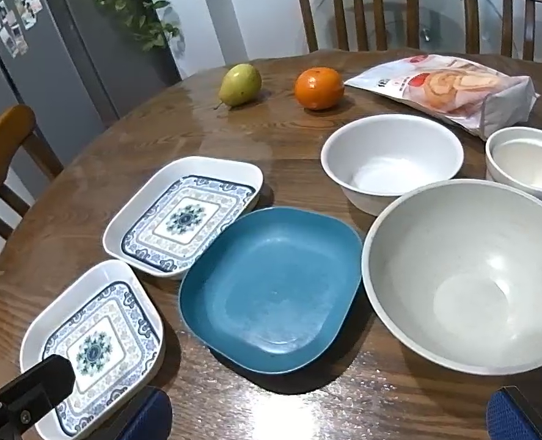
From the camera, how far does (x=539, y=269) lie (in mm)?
201

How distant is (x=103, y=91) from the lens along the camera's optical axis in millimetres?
1213

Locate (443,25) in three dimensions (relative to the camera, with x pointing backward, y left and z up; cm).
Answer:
(-116.5, -59.5, 75.6)

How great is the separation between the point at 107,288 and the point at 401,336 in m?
0.279

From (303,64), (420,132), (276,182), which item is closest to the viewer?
(420,132)

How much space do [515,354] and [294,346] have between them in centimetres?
14.3

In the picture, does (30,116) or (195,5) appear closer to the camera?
(30,116)

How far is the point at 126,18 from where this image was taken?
118.1 cm

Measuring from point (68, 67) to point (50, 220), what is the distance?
34.70 inches

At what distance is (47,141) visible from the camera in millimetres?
1382

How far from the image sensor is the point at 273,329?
25.6 centimetres

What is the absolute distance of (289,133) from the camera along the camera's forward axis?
0.445 m

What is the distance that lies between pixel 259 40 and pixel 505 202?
1487 mm

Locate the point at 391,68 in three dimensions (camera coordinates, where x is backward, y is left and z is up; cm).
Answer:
(-48.9, -16.3, 22.3)

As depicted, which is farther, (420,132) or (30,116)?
(30,116)

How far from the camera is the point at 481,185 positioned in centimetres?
22.7

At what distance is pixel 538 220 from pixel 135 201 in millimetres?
379

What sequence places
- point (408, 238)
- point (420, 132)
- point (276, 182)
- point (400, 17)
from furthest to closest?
1. point (400, 17)
2. point (276, 182)
3. point (420, 132)
4. point (408, 238)

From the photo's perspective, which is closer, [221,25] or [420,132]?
[420,132]

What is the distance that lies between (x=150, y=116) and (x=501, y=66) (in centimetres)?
58.2

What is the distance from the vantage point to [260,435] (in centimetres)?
20.5

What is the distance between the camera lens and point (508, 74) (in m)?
0.457

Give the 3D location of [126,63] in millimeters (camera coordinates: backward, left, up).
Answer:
(-1276, 559, 604)
